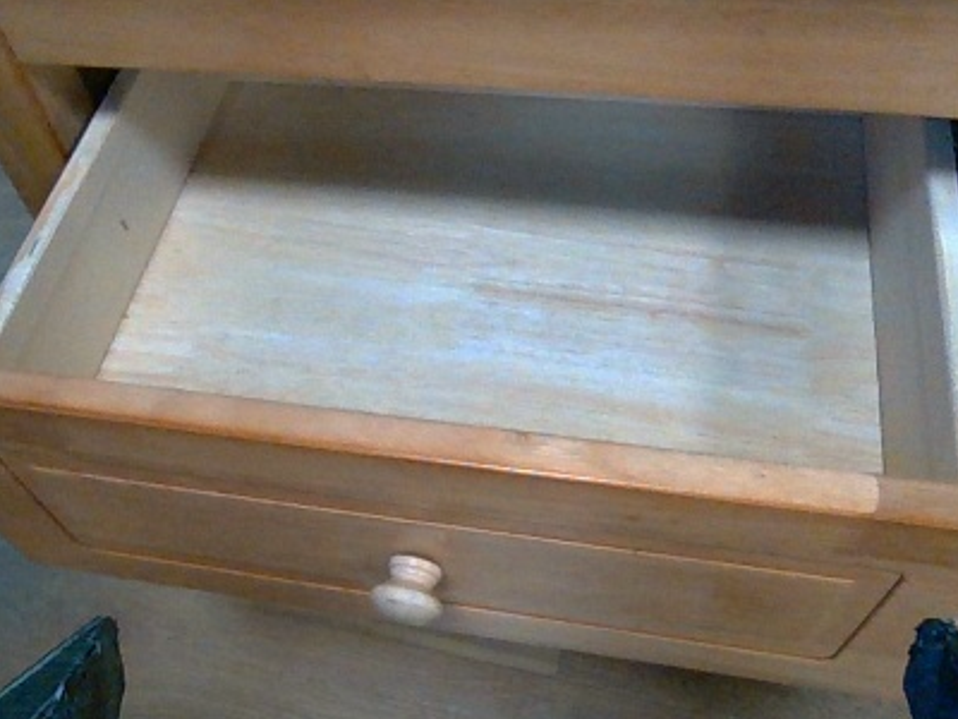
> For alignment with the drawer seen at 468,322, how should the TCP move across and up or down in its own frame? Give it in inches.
1 right and 4 down
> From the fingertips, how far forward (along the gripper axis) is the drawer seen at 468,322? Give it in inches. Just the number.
12
